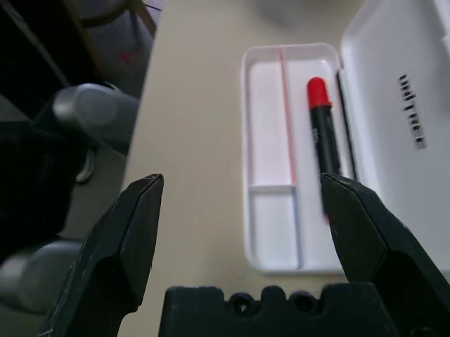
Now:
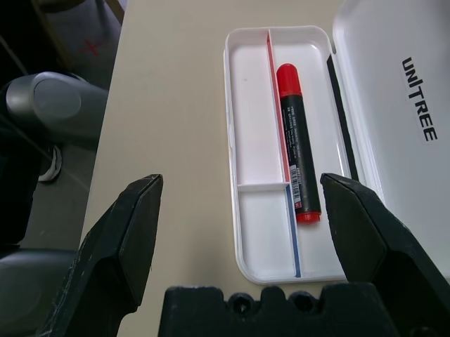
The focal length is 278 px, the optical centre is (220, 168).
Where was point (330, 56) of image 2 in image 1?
[338, 71]
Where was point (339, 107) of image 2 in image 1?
[345, 117]
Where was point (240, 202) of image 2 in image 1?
[251, 201]
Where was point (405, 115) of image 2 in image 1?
[399, 126]
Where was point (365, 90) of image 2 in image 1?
[368, 103]
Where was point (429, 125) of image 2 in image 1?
[421, 135]
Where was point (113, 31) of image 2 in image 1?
[145, 43]
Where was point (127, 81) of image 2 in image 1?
[157, 93]
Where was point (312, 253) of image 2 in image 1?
[314, 248]
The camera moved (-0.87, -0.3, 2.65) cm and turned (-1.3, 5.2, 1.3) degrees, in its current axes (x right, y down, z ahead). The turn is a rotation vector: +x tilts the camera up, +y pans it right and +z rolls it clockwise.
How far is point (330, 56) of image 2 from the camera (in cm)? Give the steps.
Match in image 1: (338, 71)
Lens distortion: small
Without the rotation = (338, 71) rotated by (1.3, -5.2, -1.3) degrees = (308, 65)
Disparity in x = 308 − 330 = -22 px
Pixels from centre = 308 − 220 = 88 px
Depth = (focal length × move right − pixels from centre × move ahead) ÷ disparity = (278 × (-0.87) − 88 × 2.65) ÷ (-22) = (-241.86 − 233.2) ÷ (-22) = -475.06 ÷ (-22) = 21.6 cm
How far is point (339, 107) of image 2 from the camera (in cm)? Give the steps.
Match in image 1: (345, 117)
Lens distortion: small
Without the rotation = (345, 117) rotated by (1.3, -5.2, -1.3) degrees = (315, 110)
Disparity in x = 315 − 339 = -24 px
Pixels from centre = 315 − 220 = 95 px
Depth = (focal length × move right − pixels from centre × move ahead) ÷ disparity = (278 × (-0.87) − 95 × 2.65) ÷ (-24) = (-241.86 − 251.75) ÷ (-24) = -493.61 ÷ (-24) = 20.6 cm
